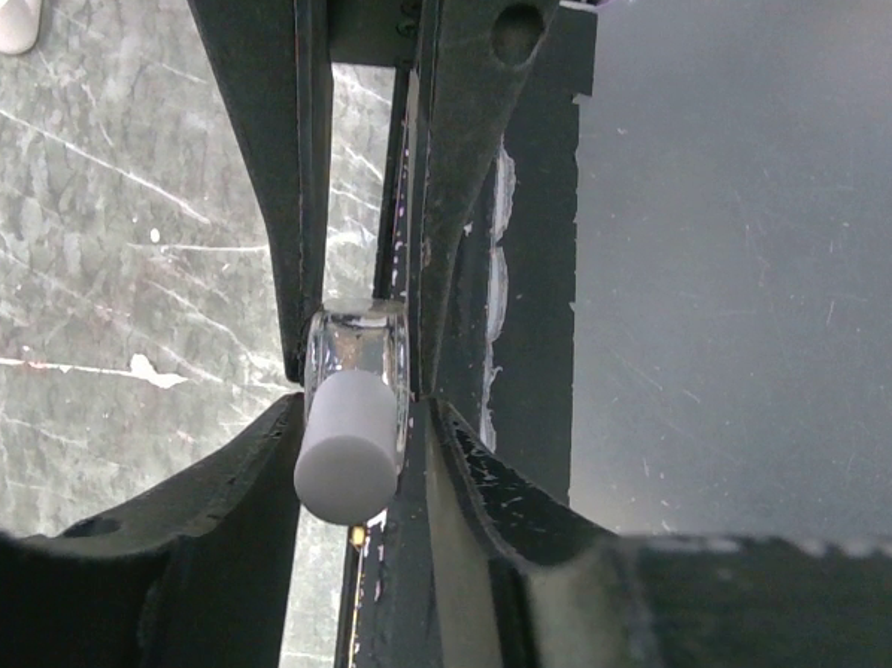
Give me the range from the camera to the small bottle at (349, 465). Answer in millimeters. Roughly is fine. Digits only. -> 96
